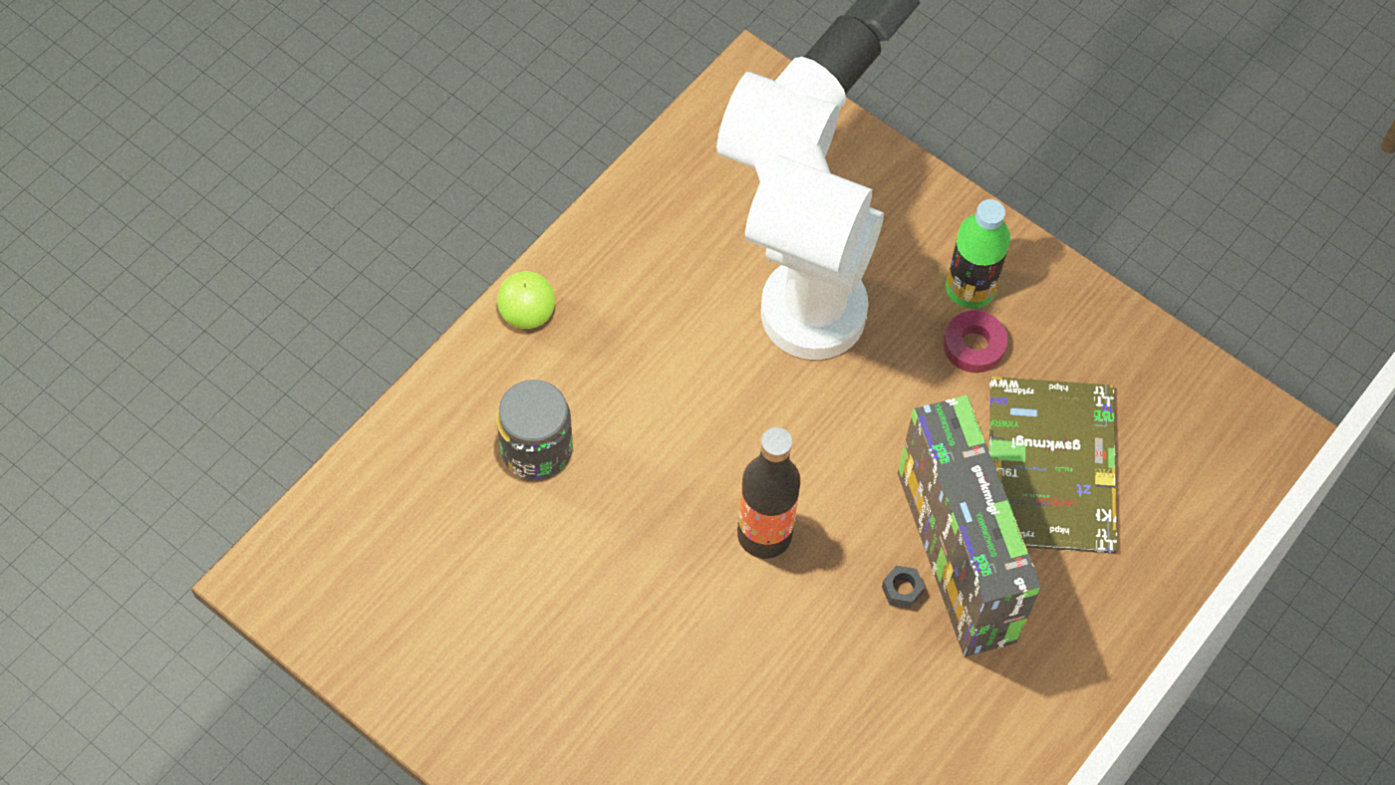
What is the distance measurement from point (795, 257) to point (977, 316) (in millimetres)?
383

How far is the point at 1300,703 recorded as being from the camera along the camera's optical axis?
3271mm

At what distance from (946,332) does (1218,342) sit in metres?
1.207

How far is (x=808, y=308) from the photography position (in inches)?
95.32

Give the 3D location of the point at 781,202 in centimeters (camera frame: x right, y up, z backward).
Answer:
(8.2, 18.5, -214.0)

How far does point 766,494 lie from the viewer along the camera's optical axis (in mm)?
2231

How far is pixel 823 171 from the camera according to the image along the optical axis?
7.134 ft

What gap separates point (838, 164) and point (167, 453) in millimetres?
1332

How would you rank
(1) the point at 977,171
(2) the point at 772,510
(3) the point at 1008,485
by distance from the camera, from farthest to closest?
1. (1) the point at 977,171
2. (3) the point at 1008,485
3. (2) the point at 772,510

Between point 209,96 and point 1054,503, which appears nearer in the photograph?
point 1054,503

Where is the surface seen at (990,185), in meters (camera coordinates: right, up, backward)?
(0.490, 0.345, -3.669)

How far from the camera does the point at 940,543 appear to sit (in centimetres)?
230.0

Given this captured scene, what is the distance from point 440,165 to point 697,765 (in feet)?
5.413

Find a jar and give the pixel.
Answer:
[534, 429]

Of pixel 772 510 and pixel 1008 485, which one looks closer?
pixel 772 510

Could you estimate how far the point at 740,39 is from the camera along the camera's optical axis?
2673 mm

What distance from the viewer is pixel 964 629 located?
7.509ft

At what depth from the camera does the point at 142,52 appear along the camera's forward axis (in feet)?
12.301
